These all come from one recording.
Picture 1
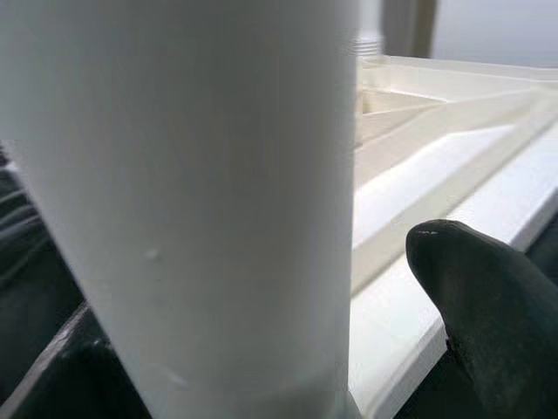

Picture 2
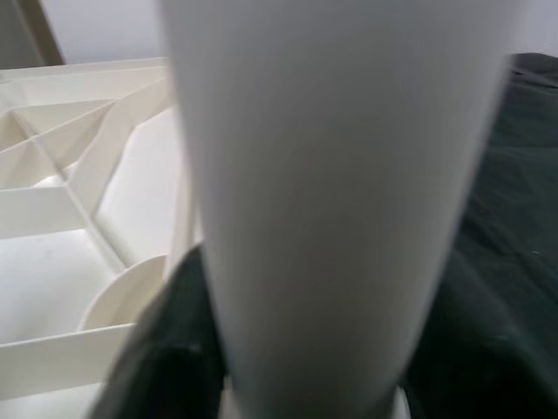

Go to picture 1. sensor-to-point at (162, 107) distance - 74 mm.
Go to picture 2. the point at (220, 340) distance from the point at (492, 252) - 206 mm.
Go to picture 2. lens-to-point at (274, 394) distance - 62 mm.
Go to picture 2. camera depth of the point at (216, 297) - 61 mm.
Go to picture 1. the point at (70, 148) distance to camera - 79 mm.
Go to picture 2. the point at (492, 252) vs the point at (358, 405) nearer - The point at (358, 405).
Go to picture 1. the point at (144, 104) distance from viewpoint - 73 mm.
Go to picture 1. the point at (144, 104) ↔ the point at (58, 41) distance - 19 mm.
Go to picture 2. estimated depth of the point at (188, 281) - 63 mm.
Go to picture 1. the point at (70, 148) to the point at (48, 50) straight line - 20 mm.
